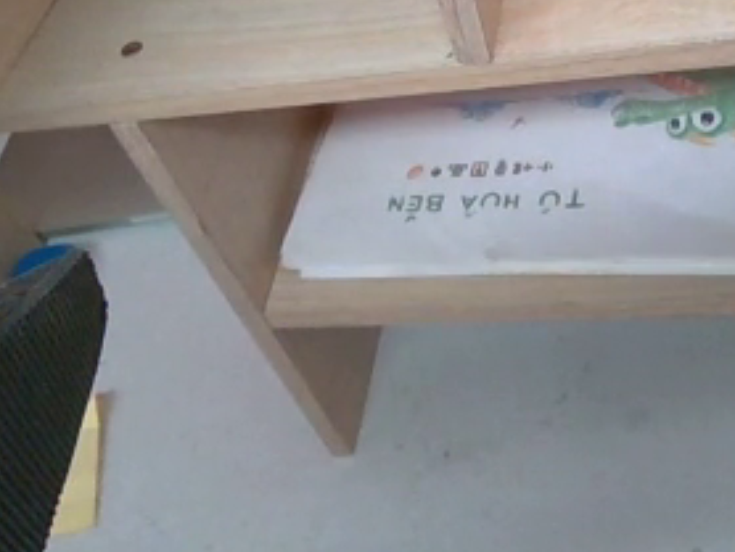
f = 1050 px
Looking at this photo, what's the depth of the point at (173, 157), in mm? 387
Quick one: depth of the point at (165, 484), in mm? 563
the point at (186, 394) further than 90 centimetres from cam No.
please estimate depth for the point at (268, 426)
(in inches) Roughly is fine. 22
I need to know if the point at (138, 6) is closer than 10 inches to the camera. No.
